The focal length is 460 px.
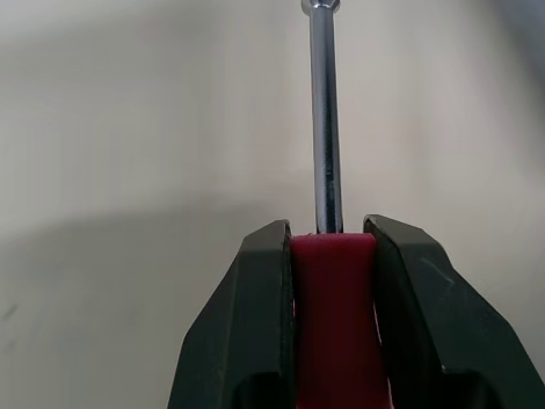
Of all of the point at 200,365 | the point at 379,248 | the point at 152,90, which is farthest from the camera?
the point at 152,90

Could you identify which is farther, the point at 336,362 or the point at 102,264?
the point at 102,264

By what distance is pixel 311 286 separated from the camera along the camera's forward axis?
0.280ft

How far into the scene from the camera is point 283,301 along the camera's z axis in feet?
0.22

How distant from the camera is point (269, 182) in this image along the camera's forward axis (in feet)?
0.43

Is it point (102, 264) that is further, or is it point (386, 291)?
point (102, 264)

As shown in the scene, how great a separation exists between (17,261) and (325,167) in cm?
8.2

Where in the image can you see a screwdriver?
(334, 338)

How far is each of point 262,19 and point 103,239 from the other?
0.09 metres

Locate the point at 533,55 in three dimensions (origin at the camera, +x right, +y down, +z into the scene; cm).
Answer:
(8.8, -5.0, 14.8)

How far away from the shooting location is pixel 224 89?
0.463 ft

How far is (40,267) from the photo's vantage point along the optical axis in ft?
0.39

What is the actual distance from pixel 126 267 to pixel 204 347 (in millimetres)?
62

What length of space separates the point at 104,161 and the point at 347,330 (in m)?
0.08

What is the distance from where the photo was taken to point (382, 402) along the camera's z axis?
0.08 m

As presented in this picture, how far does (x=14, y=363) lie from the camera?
0.11m

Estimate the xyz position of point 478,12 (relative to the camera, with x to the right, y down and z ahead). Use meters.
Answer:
(0.076, -0.071, 0.162)

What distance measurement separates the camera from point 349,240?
8.8 centimetres
